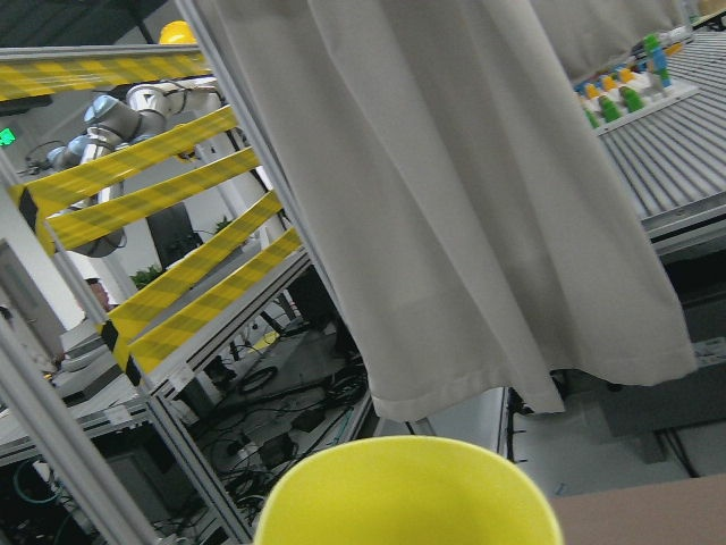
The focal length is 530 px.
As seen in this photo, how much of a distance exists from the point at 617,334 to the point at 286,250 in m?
1.54

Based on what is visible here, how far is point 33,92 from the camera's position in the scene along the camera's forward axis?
1386 mm

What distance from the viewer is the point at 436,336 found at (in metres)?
1.04

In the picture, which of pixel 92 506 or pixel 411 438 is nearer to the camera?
pixel 411 438

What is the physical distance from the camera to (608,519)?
354 mm

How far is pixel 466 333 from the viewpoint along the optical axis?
1024 millimetres

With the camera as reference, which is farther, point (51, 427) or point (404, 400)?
point (404, 400)

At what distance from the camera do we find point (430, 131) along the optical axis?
83.7 cm

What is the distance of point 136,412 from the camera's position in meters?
1.41

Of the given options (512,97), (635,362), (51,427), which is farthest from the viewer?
(635,362)

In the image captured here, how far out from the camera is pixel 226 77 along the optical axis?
97.1 centimetres

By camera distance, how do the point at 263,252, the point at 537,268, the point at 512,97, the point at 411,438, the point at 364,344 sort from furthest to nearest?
the point at 263,252 → the point at 364,344 → the point at 537,268 → the point at 512,97 → the point at 411,438

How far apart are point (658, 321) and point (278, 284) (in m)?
1.43

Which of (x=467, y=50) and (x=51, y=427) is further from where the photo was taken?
(x=467, y=50)

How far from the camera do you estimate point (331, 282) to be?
3.439 feet

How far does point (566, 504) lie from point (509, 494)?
261 mm

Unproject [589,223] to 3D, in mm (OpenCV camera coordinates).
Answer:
(350, -80, 815)

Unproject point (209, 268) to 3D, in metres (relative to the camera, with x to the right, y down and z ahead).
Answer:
(-0.512, -0.020, 1.753)

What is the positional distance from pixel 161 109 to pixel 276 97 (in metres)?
1.23

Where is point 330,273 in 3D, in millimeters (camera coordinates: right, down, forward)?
(-63, -3, 1022)

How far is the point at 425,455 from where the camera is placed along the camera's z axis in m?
0.18

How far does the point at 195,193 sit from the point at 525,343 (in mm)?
1321

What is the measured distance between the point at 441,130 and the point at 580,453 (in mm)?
1018
